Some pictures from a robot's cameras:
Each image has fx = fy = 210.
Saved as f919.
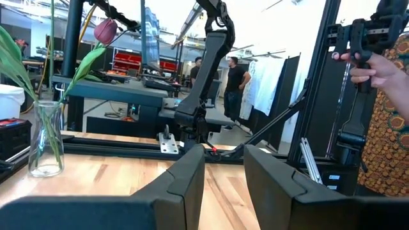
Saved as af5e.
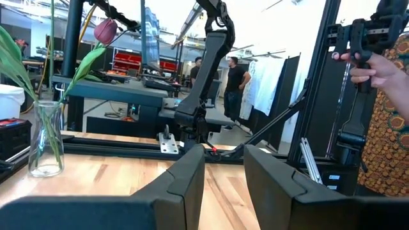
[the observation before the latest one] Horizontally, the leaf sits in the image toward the left.
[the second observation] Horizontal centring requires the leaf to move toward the right.
